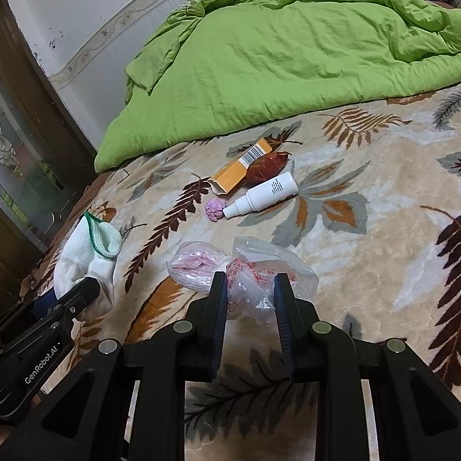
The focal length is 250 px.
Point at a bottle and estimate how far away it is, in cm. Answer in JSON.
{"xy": [283, 186], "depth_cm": 28.8}
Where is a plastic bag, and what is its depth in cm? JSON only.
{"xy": [256, 261], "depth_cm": 13.4}
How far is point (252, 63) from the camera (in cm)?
51.7
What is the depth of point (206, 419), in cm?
14.6
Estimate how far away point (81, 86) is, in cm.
91.5
